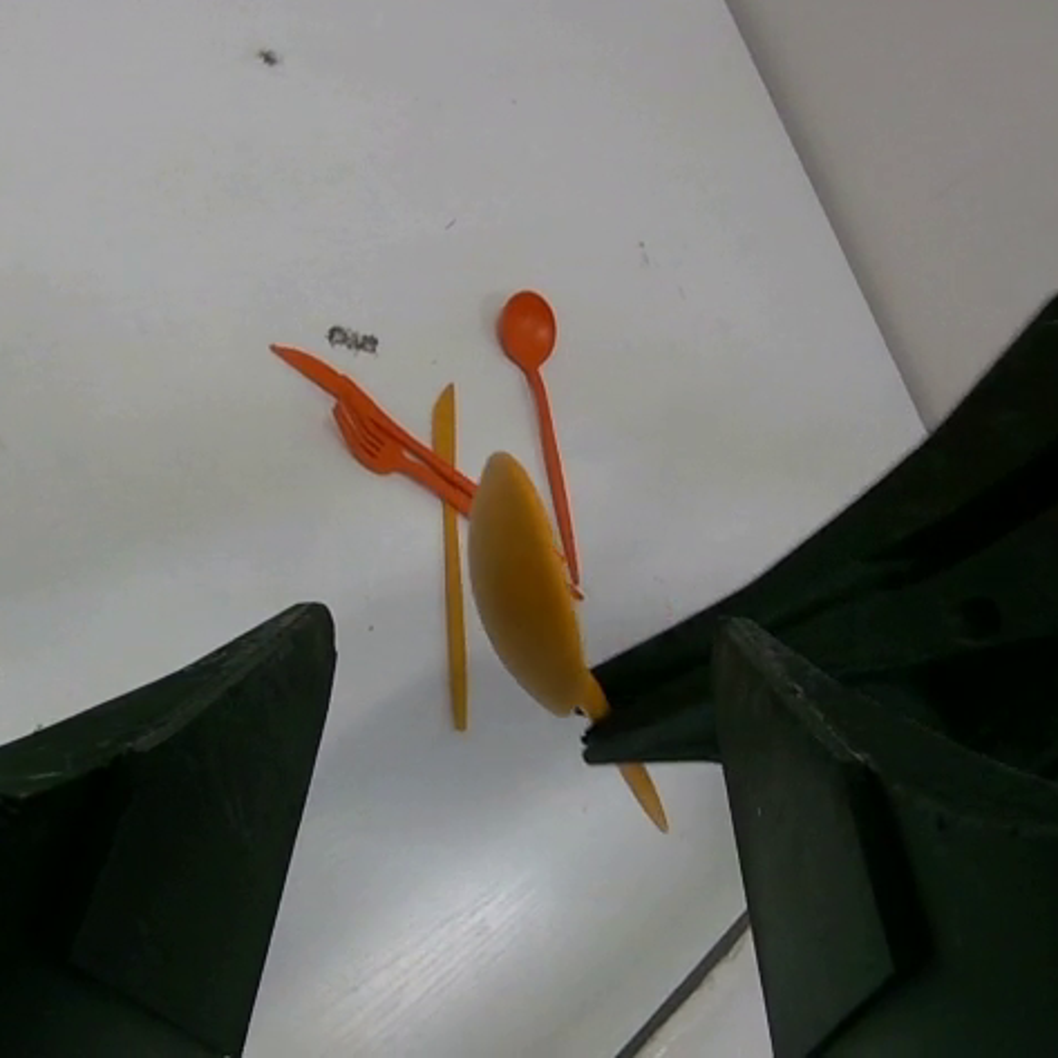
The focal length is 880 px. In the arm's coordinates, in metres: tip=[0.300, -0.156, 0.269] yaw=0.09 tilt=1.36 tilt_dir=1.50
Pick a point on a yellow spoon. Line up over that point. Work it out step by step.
Yellow spoon: pixel (515, 564)
Where the gripper would land: (516, 627)
Offset right in the image ≈ -0.011 m
Offset up in the image ≈ 0.005 m
Image right, in the arm's axes = (cos(yaw), sin(yaw)) = (cos(0.09), sin(0.09)) = (0.996, 0.090)
Image up, in the arm's axes = (-sin(yaw), cos(yaw)) = (-0.090, 0.996)
Move = offset right * image right + offset up * image up = -0.011 * (0.996, 0.090) + 0.005 * (-0.090, 0.996) = (-0.011, 0.004) m
Target = tip + move = (0.300, -0.156) + (-0.011, 0.004) = (0.289, -0.152) m
Length of the move = sqrt((-0.011)^2 + 0.004^2) = 0.012 m
Lined up before the move (within 0.02 m)? 0.012 < 0.02, so yes
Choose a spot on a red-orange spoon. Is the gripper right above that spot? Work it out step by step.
Red-orange spoon: pixel (524, 320)
Where the gripper would land: (516, 627)
Offset right in the image ≈ 0.159 m
Offset up in the image ≈ 0.279 m
Image right, in the arm's axes = (cos(yaw), sin(yaw)) = (cos(0.09), sin(0.09)) = (0.996, 0.090)
Image up, in the arm's axes = (-sin(yaw), cos(yaw)) = (-0.090, 0.996)
Move = offset right * image right + offset up * image up = 0.159 * (0.996, 0.090) + 0.279 * (-0.090, 0.996) = (0.133, 0.292) m
Target = tip + move = (0.300, -0.156) + (0.133, 0.292) = (0.433, 0.136) m
Length of the move = sqrt(0.133^2 + 0.292^2) = 0.321 m
Lined up (within 0.02 m)? 0.321 >= 0.02, so no
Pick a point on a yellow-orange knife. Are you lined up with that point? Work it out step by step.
Yellow-orange knife: pixel (446, 410)
Where the gripper would land: (516, 627)
Offset right in the image ≈ 0.118 m (measured parallel to the ground, though from here the point appears left of the landing spot)
Offset up in the image ≈ 0.209 m
Image right, in the arm's axes = (cos(yaw), sin(yaw)) = (cos(0.09), sin(0.09)) = (0.996, 0.090)
Image up, in the arm's axes = (-sin(yaw), cos(yaw)) = (-0.090, 0.996)
Move = offset right * image right + offset up * image up = 0.118 * (0.996, 0.090) + 0.209 * (-0.090, 0.996) = (0.099, 0.219) m
Target = tip + move = (0.300, -0.156) + (0.099, 0.219) = (0.399, 0.063) m
Length of the move = sqrt(0.099^2 + 0.219^2) = 0.240 m
Lined up (within 0.02 m)? 0.240 >= 0.02, so no
